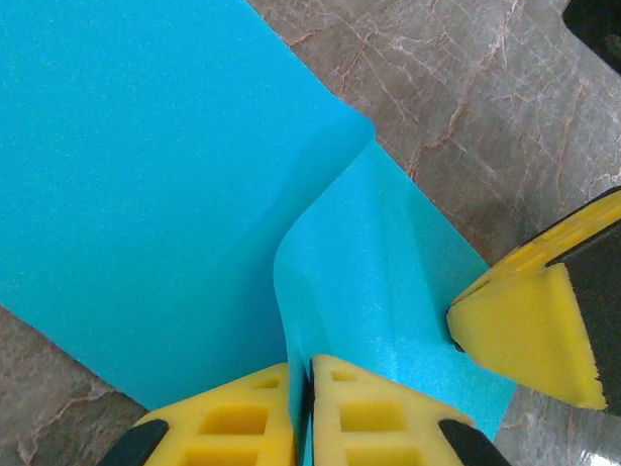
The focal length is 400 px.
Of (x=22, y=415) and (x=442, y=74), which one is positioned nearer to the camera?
(x=22, y=415)

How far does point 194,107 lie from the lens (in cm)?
9.8

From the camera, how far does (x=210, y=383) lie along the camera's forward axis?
0.091 metres

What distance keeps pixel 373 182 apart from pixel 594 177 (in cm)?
11.8

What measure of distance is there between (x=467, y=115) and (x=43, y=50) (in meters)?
0.129

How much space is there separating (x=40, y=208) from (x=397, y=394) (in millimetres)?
80

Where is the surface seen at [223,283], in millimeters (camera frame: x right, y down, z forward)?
(-21, 12, 95)

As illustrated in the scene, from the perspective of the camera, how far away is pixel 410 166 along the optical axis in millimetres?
128

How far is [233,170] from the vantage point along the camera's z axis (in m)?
0.100

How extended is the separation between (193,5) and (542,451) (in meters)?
0.175

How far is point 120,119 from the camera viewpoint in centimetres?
9.0

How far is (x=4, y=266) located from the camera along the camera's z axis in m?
0.077

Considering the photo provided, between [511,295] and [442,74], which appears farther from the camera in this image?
[442,74]

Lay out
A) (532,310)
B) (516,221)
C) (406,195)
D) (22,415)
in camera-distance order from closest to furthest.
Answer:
(22,415) → (532,310) → (406,195) → (516,221)

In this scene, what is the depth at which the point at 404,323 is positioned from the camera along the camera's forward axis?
116mm

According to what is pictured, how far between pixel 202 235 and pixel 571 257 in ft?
0.279

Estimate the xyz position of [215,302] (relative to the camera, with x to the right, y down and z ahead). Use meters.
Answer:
(-0.022, 0.016, 0.093)

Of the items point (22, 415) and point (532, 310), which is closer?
point (22, 415)

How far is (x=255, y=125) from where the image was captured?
10.4cm

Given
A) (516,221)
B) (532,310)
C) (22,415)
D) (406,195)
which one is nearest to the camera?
(22,415)

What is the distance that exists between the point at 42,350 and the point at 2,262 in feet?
0.064

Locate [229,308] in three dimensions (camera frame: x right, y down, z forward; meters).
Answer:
(-0.019, 0.018, 0.095)

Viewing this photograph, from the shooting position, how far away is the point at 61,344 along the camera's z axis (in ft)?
0.262
